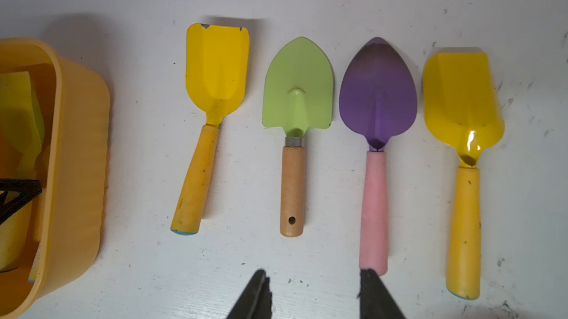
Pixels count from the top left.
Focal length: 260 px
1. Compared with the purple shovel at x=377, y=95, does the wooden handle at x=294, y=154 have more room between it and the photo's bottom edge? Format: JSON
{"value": "no"}
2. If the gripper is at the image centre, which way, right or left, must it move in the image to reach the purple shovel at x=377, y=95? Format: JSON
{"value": "right"}
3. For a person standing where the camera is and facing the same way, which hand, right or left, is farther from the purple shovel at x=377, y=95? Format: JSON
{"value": "left"}
